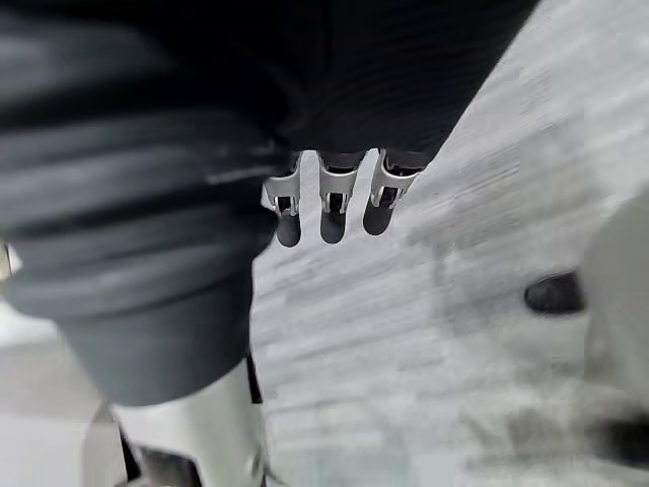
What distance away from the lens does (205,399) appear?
0.231ft

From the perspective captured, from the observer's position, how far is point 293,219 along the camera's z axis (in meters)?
0.16

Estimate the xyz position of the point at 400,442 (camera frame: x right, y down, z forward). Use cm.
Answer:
(17.1, 37.4, 61.4)

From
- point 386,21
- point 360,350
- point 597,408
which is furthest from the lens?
point 360,350

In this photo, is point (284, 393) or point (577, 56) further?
point (284, 393)

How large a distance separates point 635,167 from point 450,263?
0.942ft

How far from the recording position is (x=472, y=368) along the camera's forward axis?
54.3 centimetres

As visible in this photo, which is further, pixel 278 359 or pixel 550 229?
pixel 278 359

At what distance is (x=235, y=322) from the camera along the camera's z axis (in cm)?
7.1

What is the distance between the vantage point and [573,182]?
46.7cm

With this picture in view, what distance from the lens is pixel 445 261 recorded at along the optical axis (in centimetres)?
56.9

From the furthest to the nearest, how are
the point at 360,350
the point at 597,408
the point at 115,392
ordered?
the point at 360,350 → the point at 597,408 → the point at 115,392

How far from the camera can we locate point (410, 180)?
12.8cm

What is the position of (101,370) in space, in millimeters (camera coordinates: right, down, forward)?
(-45, 24, 64)

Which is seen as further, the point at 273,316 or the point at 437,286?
the point at 273,316

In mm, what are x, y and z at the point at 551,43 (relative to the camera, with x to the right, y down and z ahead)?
(383, -347, 483)

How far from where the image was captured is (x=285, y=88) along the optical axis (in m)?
0.05

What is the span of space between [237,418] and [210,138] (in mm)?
66

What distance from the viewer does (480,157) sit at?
540 millimetres

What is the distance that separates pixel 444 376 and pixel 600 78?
1.782 ft

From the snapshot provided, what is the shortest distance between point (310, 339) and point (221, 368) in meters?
0.69

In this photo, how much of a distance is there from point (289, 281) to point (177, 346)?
28.28 inches

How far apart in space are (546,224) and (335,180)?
0.51 metres
